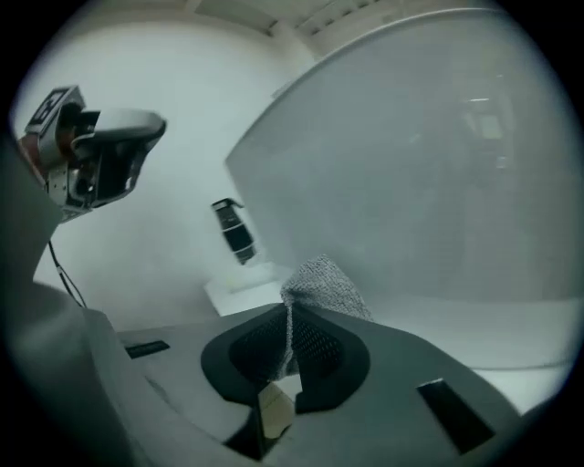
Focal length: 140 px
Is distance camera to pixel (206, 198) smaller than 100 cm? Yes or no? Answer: yes
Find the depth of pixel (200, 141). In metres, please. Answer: 0.513 m from the camera.
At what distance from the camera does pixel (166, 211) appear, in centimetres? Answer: Approximately 43.7 cm.
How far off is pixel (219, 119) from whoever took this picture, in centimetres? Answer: Around 56.2 cm.
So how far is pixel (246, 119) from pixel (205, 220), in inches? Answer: About 25.2 in.
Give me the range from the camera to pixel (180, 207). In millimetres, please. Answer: Estimated at 474 mm.
